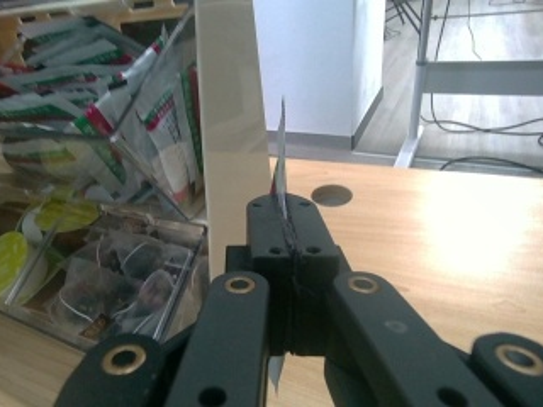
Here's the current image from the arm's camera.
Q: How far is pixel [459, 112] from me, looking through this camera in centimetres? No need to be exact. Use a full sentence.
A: The distance from the camera to pixel [459, 112] is 217cm.
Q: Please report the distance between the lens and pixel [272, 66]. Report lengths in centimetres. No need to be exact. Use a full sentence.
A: The distance between the lens and pixel [272, 66] is 183cm.
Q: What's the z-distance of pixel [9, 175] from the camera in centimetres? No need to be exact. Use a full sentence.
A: The estimated depth of pixel [9, 175] from the camera is 26cm.
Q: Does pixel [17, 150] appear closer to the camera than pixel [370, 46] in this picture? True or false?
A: true
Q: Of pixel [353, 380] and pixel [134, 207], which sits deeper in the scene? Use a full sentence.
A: Between pixel [353, 380] and pixel [134, 207], the greater distance from the camera belongs to pixel [134, 207].
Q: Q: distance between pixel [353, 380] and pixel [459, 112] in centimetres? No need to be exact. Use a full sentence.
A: The distance separating pixel [353, 380] and pixel [459, 112] is roughly 241cm.
